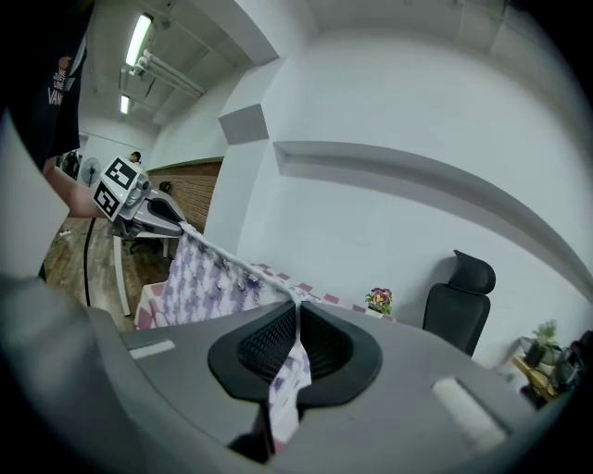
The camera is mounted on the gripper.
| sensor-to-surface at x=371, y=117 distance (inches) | 20.0 |
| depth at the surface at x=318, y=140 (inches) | 24.3 |
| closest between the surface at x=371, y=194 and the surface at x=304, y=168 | surface at x=371, y=194 |
